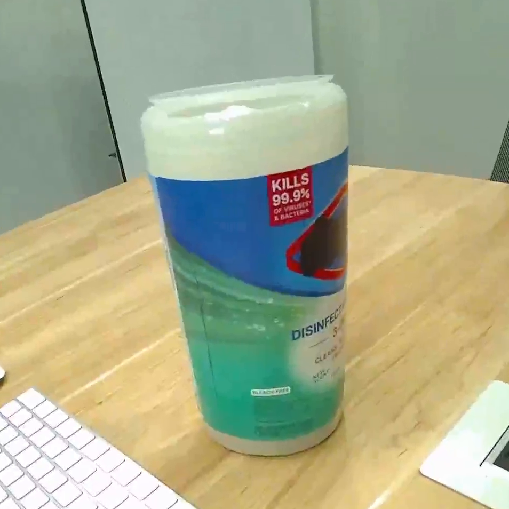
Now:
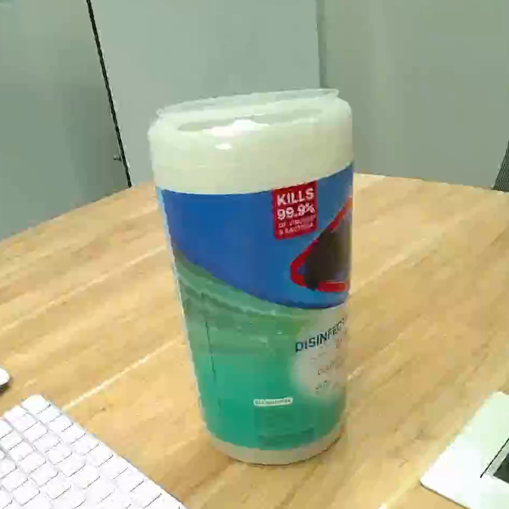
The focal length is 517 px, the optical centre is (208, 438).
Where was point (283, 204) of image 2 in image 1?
[277, 189]
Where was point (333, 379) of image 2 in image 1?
[331, 367]
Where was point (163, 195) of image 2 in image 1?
[157, 183]
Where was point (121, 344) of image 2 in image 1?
[117, 338]
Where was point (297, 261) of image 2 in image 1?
[293, 248]
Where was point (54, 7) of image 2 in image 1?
[48, 4]
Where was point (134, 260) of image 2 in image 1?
[130, 254]
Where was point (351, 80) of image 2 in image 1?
[347, 71]
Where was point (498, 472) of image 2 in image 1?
[498, 461]
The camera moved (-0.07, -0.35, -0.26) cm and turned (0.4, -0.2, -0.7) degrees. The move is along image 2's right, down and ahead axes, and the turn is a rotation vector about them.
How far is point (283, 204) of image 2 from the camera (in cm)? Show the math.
Match in image 1: (277, 189)
Lens distortion: too large to triangulate
Estimated depth ≈ 24.0 cm
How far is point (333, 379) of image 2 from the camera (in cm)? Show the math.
Match in image 1: (331, 367)
Lens distortion: small
Corrected for the turn = (331, 367) rotated by (-0.4, 0.2, 0.7) degrees = (334, 372)
Shift in y = 372 − 379 = -7 px, too small to triangulate
Estimated depth ≈ 32.4 cm
